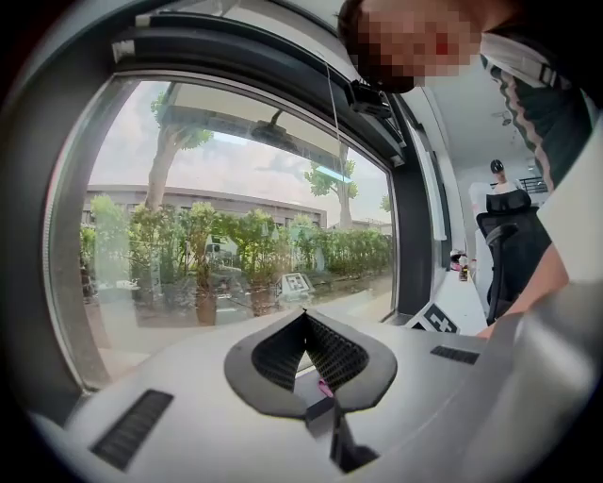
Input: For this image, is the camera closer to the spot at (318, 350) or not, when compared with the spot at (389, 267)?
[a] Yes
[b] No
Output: [a] Yes
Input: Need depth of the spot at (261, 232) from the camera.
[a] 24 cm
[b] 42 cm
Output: [a] 24 cm
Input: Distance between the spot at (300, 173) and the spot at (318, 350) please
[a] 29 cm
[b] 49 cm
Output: [a] 29 cm
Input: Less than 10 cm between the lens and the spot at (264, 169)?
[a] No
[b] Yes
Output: [a] No
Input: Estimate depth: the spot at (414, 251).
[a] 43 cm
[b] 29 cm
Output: [a] 43 cm
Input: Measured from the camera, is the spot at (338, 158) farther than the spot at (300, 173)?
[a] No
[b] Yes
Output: [b] Yes
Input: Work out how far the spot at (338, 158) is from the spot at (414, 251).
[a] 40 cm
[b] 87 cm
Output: [a] 40 cm
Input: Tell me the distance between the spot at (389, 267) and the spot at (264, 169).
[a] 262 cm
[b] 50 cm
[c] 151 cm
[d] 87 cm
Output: [b] 50 cm
